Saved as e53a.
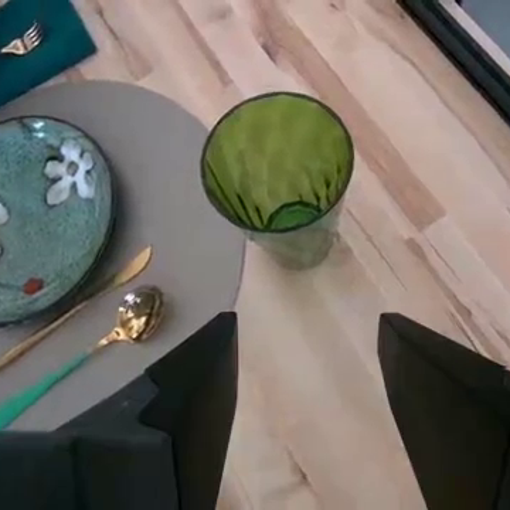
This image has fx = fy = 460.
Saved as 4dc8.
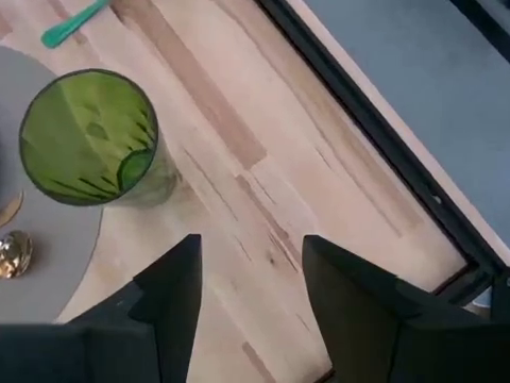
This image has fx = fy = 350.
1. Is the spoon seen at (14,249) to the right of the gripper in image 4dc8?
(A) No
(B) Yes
A
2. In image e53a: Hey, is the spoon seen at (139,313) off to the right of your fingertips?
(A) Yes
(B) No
B
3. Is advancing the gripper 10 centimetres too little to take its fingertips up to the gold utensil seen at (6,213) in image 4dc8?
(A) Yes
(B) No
A
